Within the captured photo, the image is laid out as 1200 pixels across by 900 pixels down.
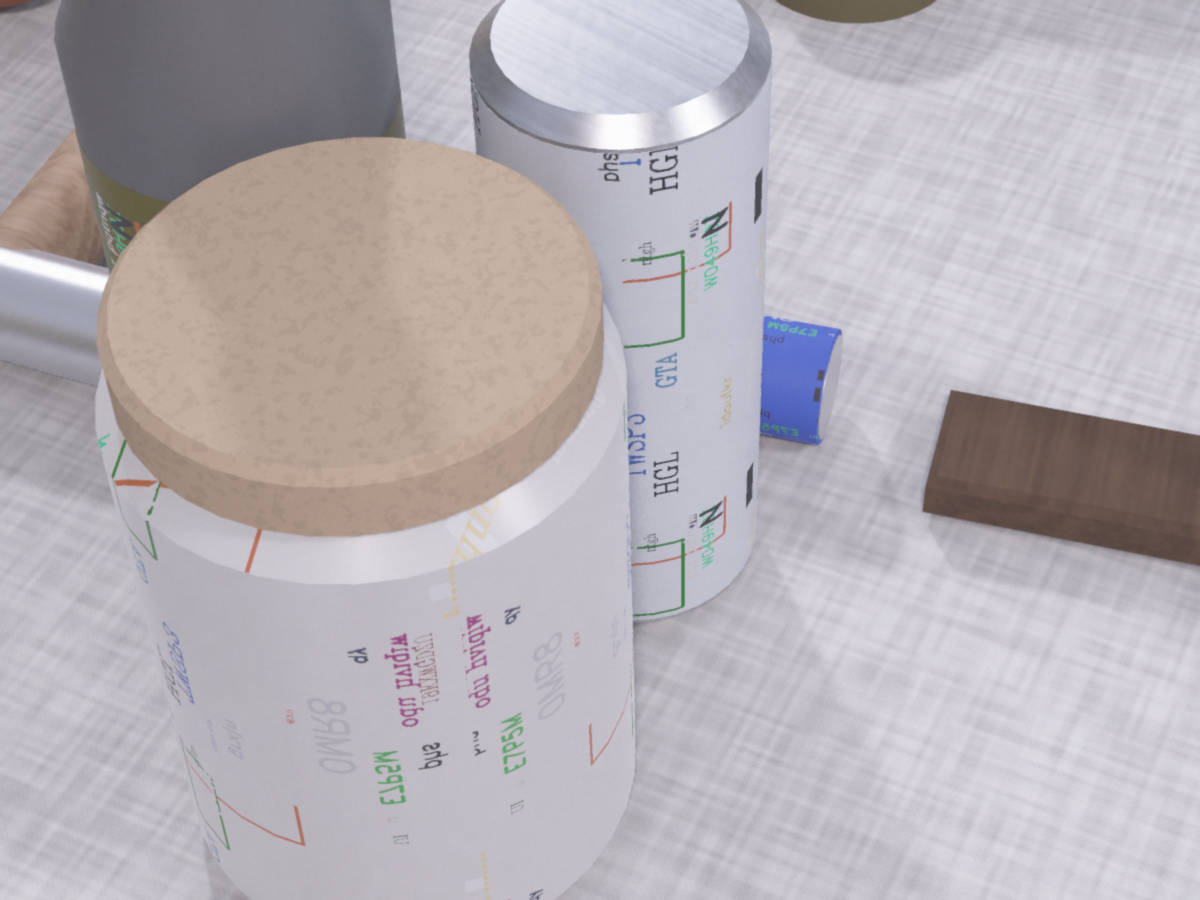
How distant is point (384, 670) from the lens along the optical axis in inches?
14.73

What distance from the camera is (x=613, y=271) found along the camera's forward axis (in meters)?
0.416

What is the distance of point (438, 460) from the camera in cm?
34.9

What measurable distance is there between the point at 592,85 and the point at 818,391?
0.127 metres

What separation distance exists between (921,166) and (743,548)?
0.471 ft

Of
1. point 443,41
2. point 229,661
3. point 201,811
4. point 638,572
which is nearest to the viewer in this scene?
point 229,661

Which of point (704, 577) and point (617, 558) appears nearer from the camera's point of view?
point (617, 558)

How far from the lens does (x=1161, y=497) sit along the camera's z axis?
0.497m

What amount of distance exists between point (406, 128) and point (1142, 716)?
24.7 cm

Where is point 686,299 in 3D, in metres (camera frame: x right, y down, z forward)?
(0.015, -0.027, 0.424)

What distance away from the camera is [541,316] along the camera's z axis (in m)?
0.368

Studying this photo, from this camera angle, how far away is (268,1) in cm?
39.4

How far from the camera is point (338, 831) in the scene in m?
0.408

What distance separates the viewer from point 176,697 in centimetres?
40.9

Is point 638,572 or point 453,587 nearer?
point 453,587

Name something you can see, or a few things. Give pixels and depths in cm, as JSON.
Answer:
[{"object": "jar", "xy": [379, 520], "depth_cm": 35.4}]

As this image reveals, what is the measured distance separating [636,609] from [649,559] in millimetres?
16

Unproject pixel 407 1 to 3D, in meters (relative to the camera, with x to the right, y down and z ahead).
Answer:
(-0.052, -0.122, 0.643)
